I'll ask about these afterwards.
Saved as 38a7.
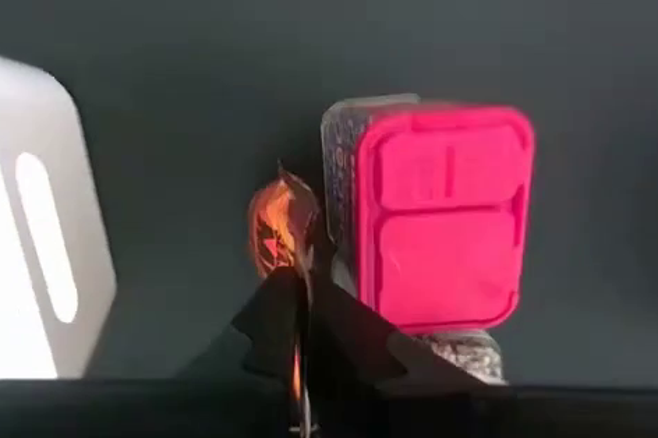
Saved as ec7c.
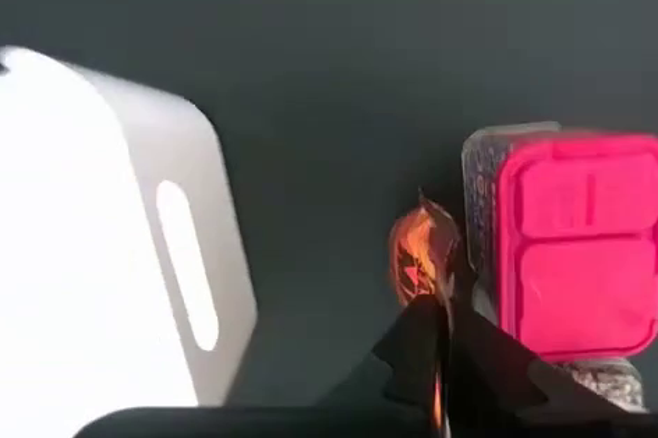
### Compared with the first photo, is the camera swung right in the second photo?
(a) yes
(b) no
(b) no

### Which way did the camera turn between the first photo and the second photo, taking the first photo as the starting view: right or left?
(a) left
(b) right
(a) left

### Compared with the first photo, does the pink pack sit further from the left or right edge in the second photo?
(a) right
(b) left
(b) left

